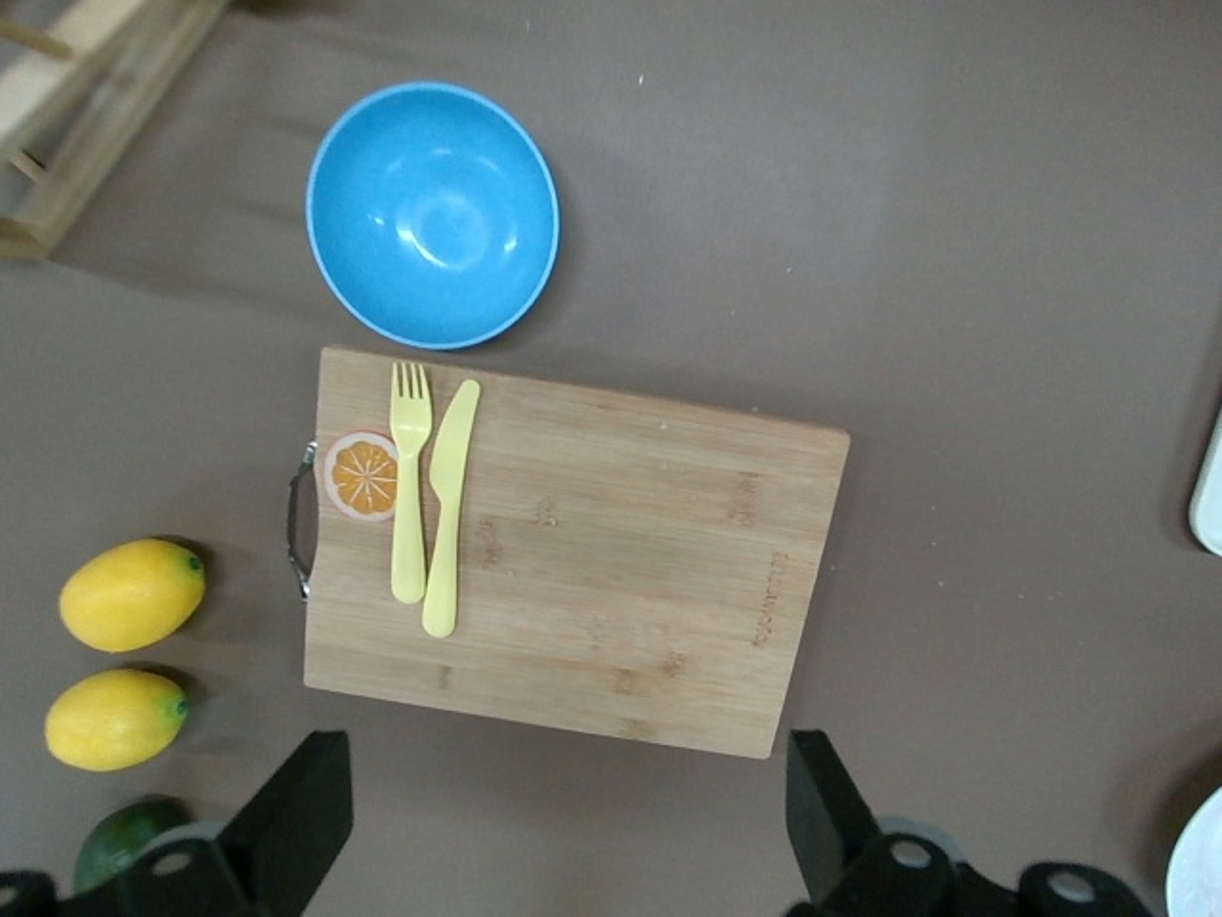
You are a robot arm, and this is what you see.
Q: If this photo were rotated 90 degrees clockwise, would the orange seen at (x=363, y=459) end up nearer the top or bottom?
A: top
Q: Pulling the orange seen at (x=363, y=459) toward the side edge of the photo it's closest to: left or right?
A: left
